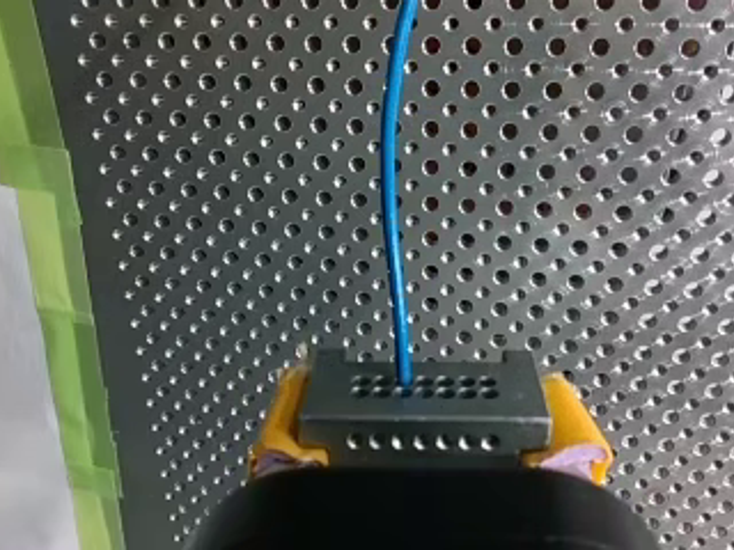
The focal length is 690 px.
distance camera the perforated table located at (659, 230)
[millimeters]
Around 346 millimeters.
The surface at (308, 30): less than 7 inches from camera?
no
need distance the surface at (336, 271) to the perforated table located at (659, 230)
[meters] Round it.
approx 0.18 meters
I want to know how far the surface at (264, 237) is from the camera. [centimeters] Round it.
That's 41 centimeters.
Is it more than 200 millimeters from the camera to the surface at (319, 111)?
yes
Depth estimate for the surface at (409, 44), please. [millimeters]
About 342 millimeters from the camera.
